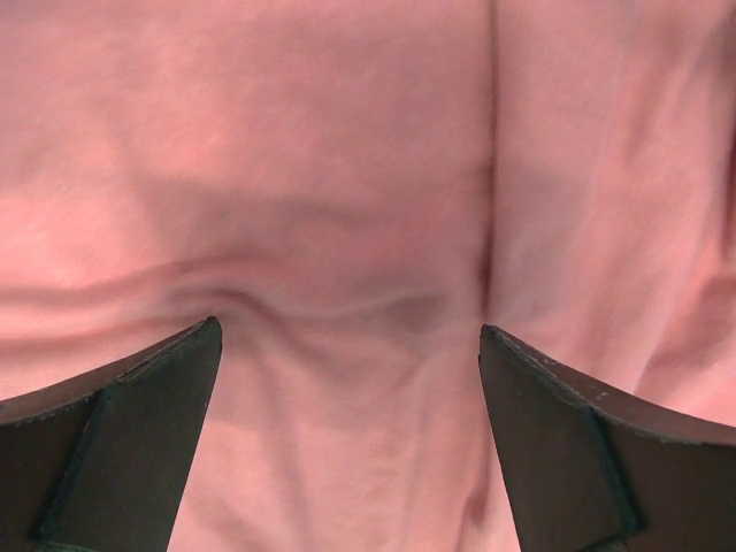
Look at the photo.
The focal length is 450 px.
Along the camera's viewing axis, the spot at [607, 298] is 19 cm out.
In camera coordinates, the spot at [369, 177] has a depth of 15 cm.
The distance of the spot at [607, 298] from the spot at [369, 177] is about 12 cm.
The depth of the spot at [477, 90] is 14 cm.
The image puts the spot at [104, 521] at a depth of 9 cm.
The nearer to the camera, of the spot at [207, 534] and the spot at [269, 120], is the spot at [269, 120].
